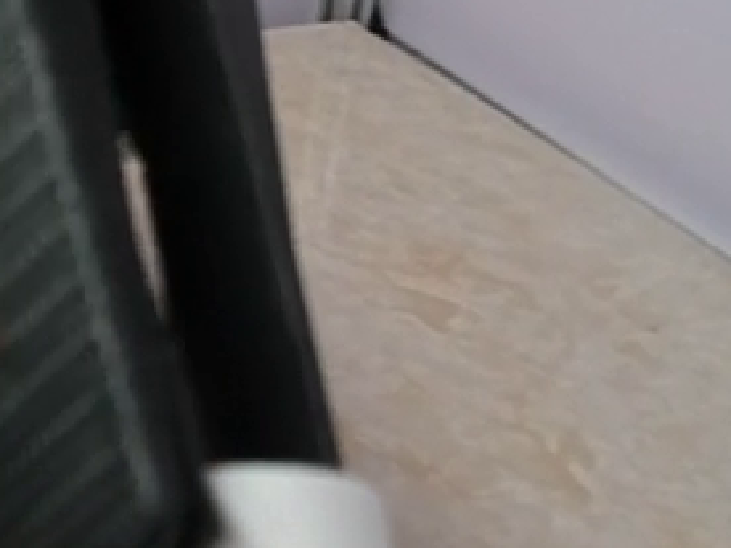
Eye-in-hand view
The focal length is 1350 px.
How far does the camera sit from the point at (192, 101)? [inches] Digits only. 5.1
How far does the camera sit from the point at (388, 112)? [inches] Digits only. 32.4
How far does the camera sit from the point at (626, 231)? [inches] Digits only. 29.1
